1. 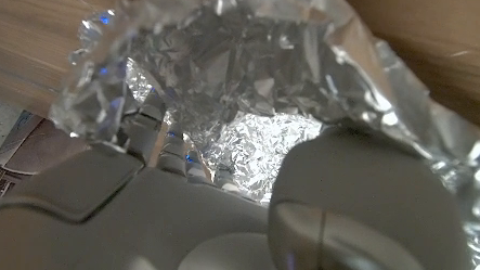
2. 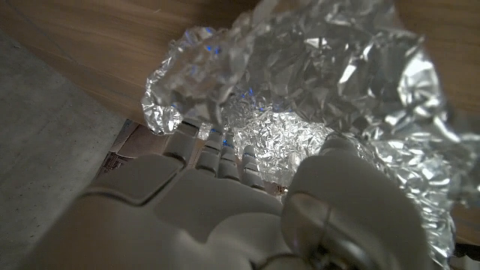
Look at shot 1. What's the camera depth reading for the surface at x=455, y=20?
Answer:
Approximately 8.5cm.
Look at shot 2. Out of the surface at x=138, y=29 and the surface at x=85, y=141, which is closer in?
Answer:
The surface at x=138, y=29 sits closer.
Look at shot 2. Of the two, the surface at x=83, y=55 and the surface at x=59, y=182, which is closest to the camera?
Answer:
The surface at x=83, y=55 sits closer.
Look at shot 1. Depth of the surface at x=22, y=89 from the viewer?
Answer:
Estimated at 31.5cm.
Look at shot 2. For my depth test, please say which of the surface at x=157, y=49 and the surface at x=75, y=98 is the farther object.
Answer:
The farther one is the surface at x=75, y=98.
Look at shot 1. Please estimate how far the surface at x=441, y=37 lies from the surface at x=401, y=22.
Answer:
The distance is about 1.5cm.
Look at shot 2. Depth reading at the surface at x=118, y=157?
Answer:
The depth is 67.6cm.
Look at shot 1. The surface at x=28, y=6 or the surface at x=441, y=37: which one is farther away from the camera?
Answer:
It would be the surface at x=28, y=6.
